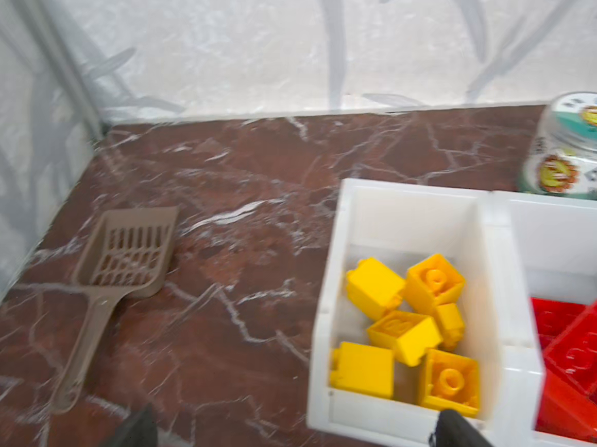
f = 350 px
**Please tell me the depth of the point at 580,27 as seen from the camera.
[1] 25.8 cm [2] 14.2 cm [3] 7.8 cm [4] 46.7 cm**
4

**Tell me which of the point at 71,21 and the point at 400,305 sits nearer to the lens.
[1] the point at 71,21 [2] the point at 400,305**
2

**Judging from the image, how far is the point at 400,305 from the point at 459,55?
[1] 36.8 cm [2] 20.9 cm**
1

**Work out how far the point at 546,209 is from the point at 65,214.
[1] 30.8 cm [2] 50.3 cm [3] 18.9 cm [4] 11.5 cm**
2

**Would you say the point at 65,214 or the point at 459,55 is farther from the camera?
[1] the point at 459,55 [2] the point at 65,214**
1

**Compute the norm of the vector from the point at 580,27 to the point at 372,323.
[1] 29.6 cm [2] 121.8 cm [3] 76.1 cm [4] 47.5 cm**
4

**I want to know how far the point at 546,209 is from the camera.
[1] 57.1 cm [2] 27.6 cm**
2

